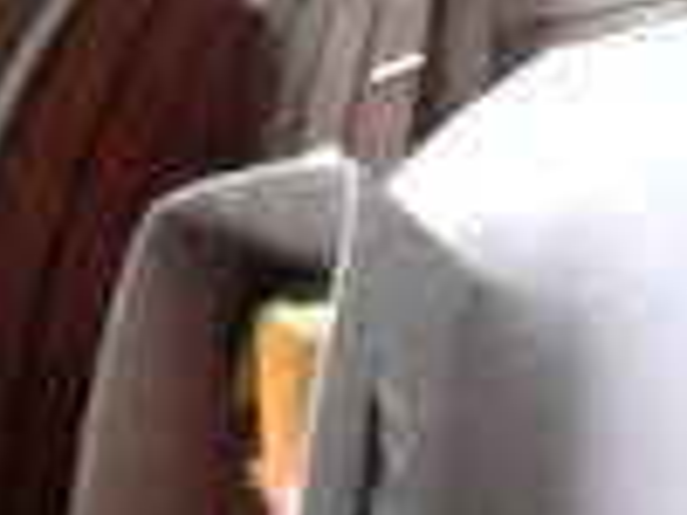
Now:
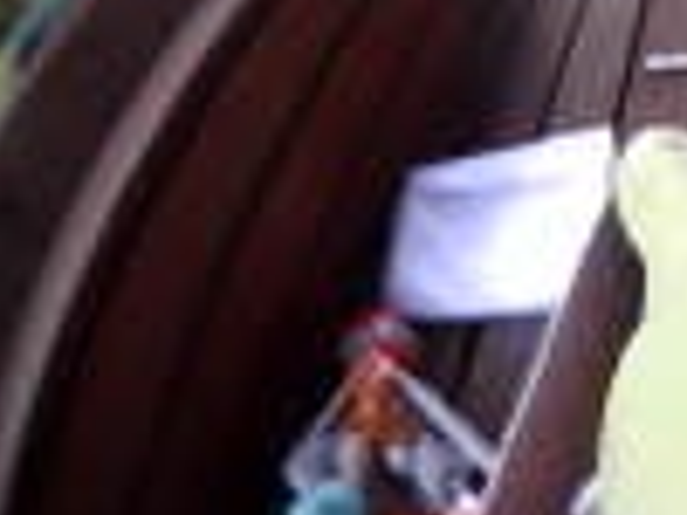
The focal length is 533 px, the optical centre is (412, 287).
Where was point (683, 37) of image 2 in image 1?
[406, 43]
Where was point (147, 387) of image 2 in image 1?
out of view
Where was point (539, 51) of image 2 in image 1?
[291, 83]
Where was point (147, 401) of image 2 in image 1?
out of view
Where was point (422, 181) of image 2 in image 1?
hidden
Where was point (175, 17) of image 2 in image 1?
out of view
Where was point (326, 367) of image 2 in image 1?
hidden
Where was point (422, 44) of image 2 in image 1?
[188, 105]
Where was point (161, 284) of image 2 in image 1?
out of view
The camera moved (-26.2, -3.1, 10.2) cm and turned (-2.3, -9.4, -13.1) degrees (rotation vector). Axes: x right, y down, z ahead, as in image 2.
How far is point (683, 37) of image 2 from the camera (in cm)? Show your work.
Same point in image 1: (406, 43)
Lens distortion: too large to triangulate
Estimated depth ~ 94.7 cm
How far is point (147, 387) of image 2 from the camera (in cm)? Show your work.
Same point in image 1: out of view, so can't triangulate
Estimated depth ~ 85.8 cm
